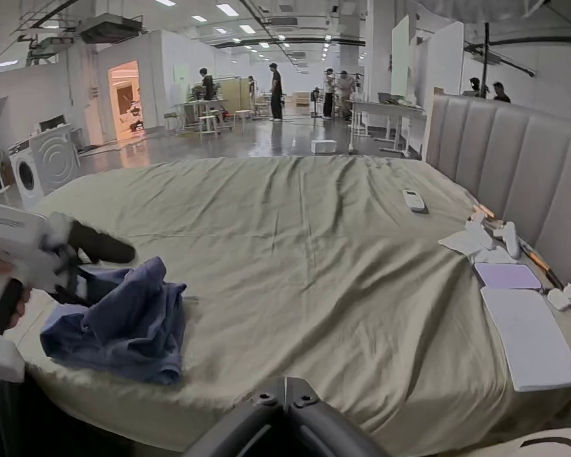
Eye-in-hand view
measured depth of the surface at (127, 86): 6163 mm
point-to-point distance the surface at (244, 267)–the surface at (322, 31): 8178 mm
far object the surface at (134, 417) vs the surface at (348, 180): The surface at (348, 180)
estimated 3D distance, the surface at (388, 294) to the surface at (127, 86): 8510 mm
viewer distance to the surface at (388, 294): 397 mm
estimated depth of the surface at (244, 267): 469 mm
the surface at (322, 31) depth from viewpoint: 6280 mm
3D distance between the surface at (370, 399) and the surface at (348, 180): 731 mm
